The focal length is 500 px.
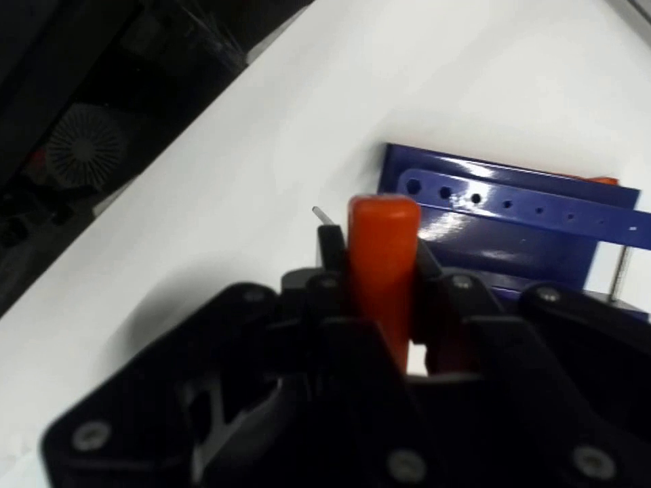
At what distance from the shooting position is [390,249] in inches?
5.39

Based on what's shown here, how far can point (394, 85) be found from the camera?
0.409 m

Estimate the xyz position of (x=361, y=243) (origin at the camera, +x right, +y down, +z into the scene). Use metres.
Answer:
(0.010, 0.000, 0.138)

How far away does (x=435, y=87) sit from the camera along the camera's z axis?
0.411m

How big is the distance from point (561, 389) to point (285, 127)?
35.4cm

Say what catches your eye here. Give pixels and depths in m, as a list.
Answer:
- handle (384, 257): 0.138 m

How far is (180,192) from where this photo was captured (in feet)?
1.354

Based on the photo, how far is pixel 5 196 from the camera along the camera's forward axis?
1.449ft

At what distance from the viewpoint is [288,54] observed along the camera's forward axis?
1.309 feet

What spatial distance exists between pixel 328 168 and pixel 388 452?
1.180 feet

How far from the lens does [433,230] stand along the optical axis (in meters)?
0.397

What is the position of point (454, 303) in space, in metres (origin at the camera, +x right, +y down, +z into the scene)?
(0.029, 0.014, 0.117)

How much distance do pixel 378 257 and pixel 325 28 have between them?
0.313 metres

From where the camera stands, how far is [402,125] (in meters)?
0.415

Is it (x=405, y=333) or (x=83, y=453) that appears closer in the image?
(x=83, y=453)

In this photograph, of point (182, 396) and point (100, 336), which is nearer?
point (182, 396)

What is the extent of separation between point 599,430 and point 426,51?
1.240 ft

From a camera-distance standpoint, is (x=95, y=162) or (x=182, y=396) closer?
(x=182, y=396)
